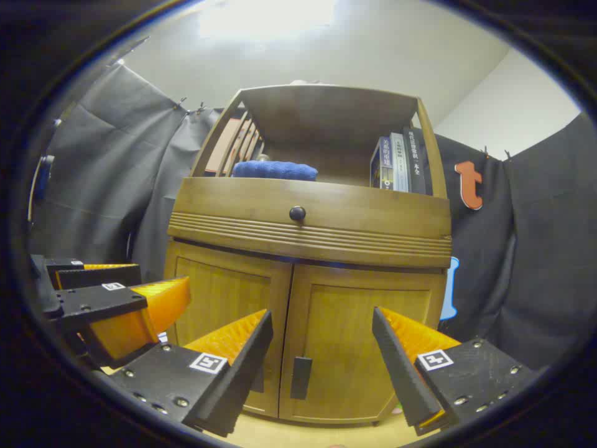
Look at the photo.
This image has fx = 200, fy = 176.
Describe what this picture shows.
A wooden cabinet with books and a blue cloth item on its open shelf stands in front of dark curtains, with black and orange gripper fingers in the foreground.

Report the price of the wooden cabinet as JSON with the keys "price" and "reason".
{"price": null, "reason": "The photo can't show what the cabinet cost."}

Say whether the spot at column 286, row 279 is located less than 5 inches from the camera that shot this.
nope

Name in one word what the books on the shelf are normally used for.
Reading

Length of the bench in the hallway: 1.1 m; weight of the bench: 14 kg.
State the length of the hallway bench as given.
1.1 m

